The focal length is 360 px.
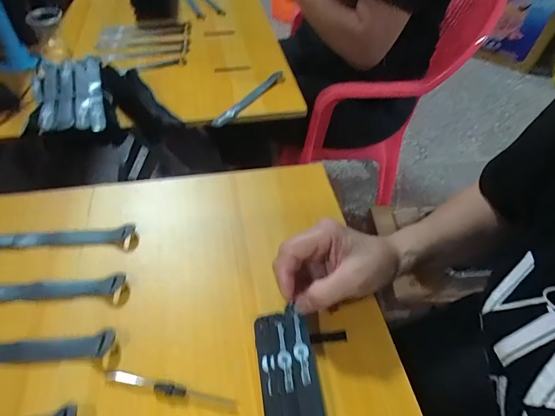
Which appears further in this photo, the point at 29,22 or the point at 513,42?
the point at 513,42

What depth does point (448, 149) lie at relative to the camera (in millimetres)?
1546

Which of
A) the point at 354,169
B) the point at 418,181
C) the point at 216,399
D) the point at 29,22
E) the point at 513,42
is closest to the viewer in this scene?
the point at 216,399

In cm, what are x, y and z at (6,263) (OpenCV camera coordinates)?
(-29.1, 6.0, 36.7)

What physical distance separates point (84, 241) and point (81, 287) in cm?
5.9

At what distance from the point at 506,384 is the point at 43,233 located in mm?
465

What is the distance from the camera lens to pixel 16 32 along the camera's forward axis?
63.5 centimetres

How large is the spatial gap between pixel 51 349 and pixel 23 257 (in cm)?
12.2

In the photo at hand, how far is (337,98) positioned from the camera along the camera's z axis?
721 mm

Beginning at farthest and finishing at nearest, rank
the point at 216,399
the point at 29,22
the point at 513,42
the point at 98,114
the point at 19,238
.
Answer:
the point at 513,42
the point at 29,22
the point at 98,114
the point at 19,238
the point at 216,399

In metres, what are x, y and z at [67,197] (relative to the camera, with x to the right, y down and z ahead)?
(-0.249, -0.013, 0.410)

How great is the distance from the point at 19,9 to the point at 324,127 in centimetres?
64.1

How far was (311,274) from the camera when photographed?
13.59 inches

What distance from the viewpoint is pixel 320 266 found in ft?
1.12

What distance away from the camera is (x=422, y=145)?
1517 mm

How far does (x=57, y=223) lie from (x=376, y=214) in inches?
30.13

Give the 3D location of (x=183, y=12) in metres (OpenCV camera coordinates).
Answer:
(-0.221, -0.459, 0.824)

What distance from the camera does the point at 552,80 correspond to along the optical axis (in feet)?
5.98

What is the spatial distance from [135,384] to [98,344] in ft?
0.16

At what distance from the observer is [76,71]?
0.59m

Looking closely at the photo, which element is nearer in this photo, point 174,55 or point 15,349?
point 15,349

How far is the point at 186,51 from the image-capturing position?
74.3 centimetres

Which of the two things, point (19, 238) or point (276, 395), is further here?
point (19, 238)
